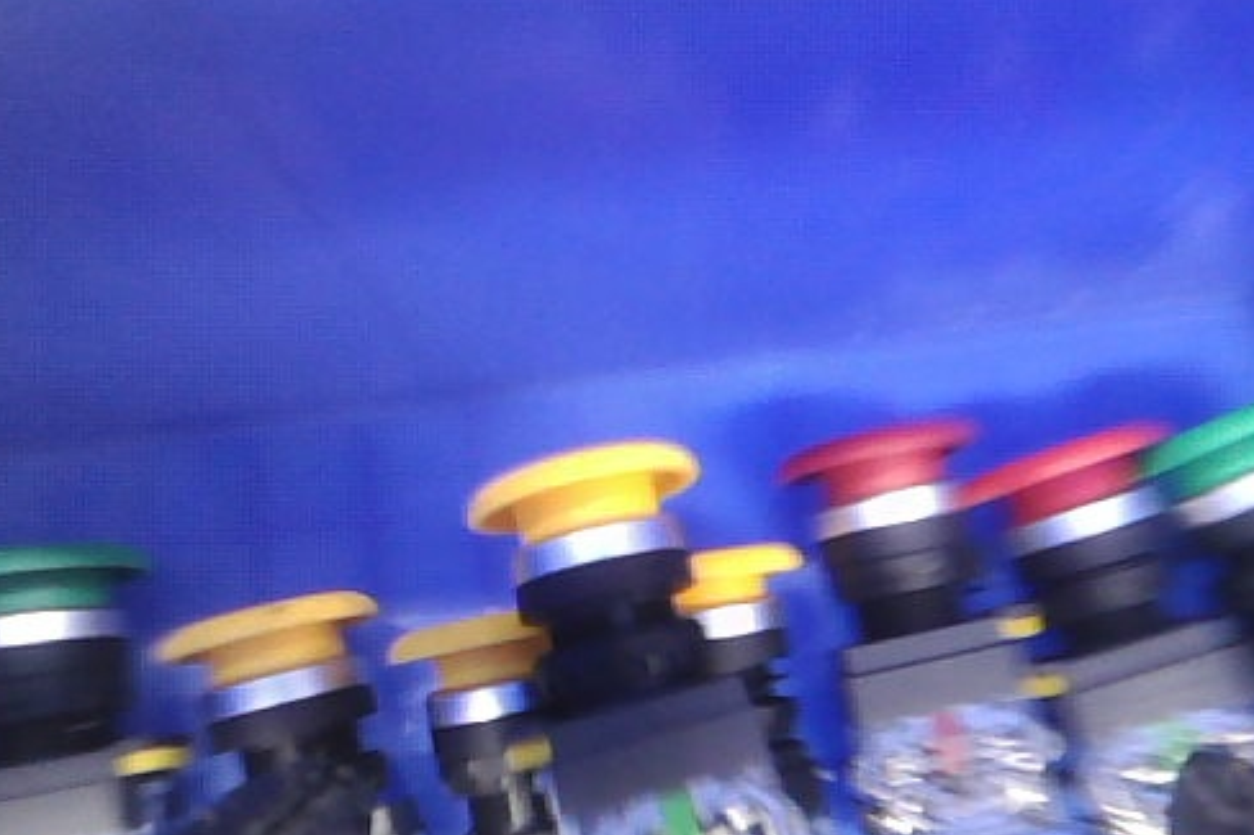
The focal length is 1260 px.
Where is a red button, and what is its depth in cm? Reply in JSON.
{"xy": [898, 456], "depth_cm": 22.3}
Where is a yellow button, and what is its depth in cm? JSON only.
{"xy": [276, 635], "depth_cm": 21.7}
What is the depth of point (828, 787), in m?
0.231
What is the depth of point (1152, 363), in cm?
25.6
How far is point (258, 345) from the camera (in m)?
0.218
